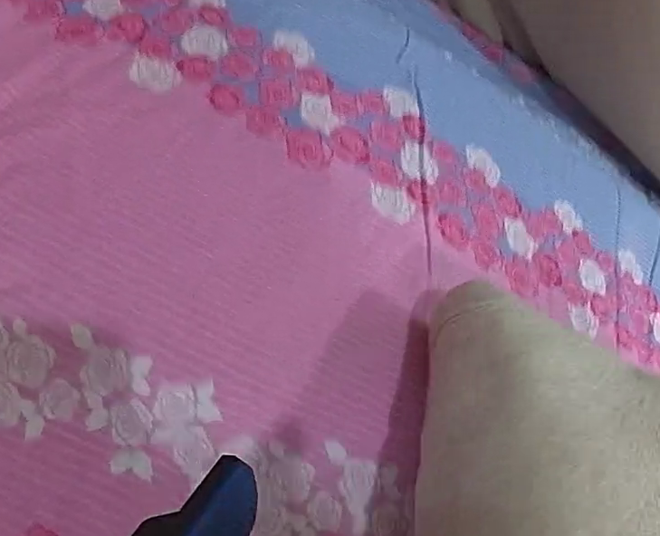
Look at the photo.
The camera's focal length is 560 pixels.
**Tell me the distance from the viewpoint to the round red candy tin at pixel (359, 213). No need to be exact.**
I can't see the round red candy tin here.

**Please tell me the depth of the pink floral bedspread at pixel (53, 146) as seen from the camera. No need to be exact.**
29 centimeters

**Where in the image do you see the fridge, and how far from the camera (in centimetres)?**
No fridge in view, so I can't say.

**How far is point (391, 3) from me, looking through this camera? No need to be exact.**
55 centimeters

